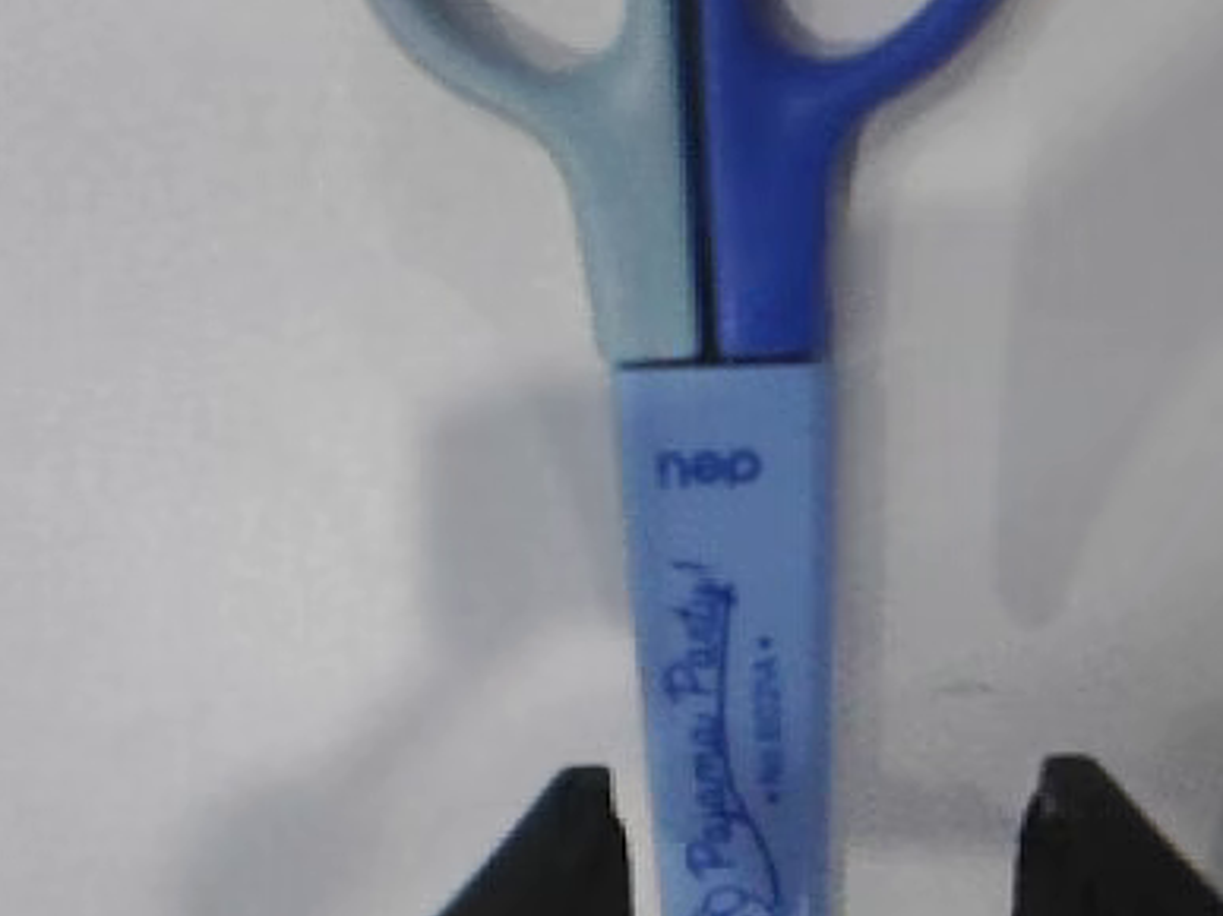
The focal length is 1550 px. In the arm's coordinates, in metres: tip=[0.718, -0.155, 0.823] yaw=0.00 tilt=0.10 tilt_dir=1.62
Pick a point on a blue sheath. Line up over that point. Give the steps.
Blue sheath: pixel (722, 443)
Going straight down, the gripper lands at: (814, 707)
Offset right in the picture ≈ -0.008 m
Offset up in the picture ≈ 0.024 m
Picture right, in the arm's axes = (cos(yaw), sin(yaw)) = (cos(0.00), sin(0.00)) = (1.000, 0.000)
Picture up, in the arm's axes = (-sin(yaw), cos(yaw)) = (0.000, 1.000)
Move = offset right * picture right + offset up * picture up = -0.008 * (1.000, 0.000) + 0.024 * (0.000, 1.000) = (-0.008, 0.024) m
Goal = tip + move = (0.718, -0.155) + (-0.008, 0.024) = (0.710, -0.131) m
Length of the move = sqrt((-0.008)^2 + 0.024^2) = 0.025 m
Already lined up (within 0.02 m)? 0.025 >= 0.02, so no
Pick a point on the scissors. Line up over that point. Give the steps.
Scissors: pixel (693, 137)
Going straight down, the gripper lands at: (814, 707)
Offset right in the picture ≈ -0.010 m
Offset up in the picture ≈ 0.049 m
Picture right, in the arm's axes = (cos(yaw), sin(yaw)) = (cos(0.00), sin(0.00)) = (1.000, 0.000)
Picture up, in the arm's axes = (-sin(yaw), cos(yaw)) = (0.000, 1.000)
Move = offset right * picture right + offset up * picture up = -0.010 * (1.000, 0.000) + 0.049 * (0.000, 1.000) = (-0.010, 0.049) m
Goal = tip + move = (0.718, -0.155) + (-0.010, 0.049) = (0.708, -0.106) m
Length of the move = sqrt((-0.010)^2 + 0.049^2) = 0.050 m
Already lined up (within 0.02 m)? 0.050 >= 0.02, so no
